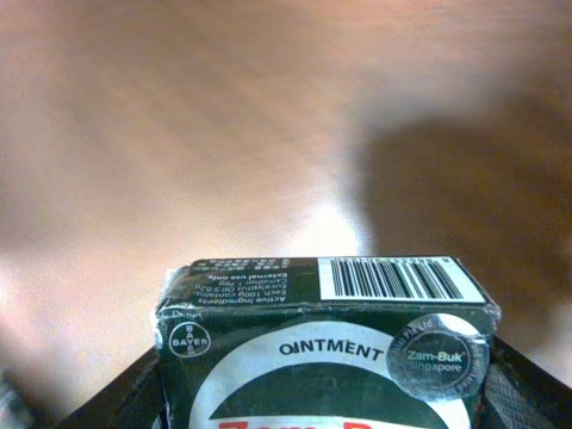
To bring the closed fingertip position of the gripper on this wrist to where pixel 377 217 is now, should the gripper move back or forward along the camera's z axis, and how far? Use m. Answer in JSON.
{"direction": "forward", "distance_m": 0.025}

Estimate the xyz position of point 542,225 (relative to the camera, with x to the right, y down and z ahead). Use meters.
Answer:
(0.063, 0.003, 0.090)

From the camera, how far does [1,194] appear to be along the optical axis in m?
0.325

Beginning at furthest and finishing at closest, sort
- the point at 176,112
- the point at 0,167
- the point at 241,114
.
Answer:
the point at 0,167
the point at 176,112
the point at 241,114

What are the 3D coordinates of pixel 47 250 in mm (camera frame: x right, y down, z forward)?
(-188, 29, 315)

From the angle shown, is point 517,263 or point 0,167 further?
point 0,167

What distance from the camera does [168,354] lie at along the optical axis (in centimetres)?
7.1

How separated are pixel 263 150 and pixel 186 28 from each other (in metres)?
0.057

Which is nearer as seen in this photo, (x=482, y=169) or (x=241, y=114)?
(x=482, y=169)

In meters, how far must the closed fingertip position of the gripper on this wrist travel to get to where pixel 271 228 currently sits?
0.067

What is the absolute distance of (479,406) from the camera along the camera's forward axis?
0.233ft

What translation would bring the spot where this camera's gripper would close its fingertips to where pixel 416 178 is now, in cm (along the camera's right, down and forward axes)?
(3.2, -4.5, 1.3)

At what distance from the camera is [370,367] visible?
0.068 m

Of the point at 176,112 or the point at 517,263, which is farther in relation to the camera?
the point at 176,112

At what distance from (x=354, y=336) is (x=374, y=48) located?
7.8 cm

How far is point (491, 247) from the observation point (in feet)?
0.327

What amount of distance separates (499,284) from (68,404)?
35.3 centimetres

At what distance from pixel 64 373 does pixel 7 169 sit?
17.9 cm

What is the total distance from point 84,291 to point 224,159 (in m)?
0.200

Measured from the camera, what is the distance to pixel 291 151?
0.135 m

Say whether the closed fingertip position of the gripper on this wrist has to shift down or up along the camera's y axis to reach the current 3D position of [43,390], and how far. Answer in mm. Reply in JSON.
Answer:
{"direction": "down", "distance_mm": 113}

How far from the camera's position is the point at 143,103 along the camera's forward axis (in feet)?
0.603

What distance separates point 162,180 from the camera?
0.635 ft

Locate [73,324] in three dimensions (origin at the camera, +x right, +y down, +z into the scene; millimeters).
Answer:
(-163, 85, 306)

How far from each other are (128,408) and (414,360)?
0.049 meters

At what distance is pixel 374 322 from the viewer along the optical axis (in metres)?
0.066

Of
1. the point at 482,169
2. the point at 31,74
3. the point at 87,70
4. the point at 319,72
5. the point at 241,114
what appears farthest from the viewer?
the point at 31,74
